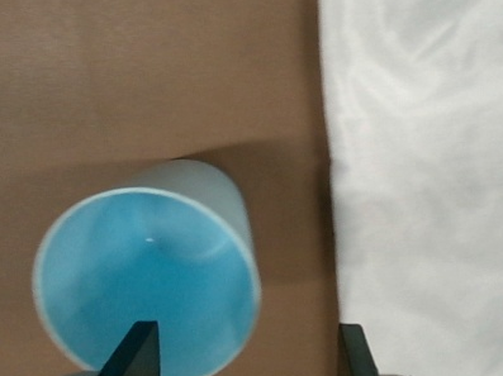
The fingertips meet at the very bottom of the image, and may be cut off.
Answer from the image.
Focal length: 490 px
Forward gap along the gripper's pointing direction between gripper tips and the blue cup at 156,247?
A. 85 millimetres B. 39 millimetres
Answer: A.
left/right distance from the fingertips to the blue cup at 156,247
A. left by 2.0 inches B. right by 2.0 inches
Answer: A.
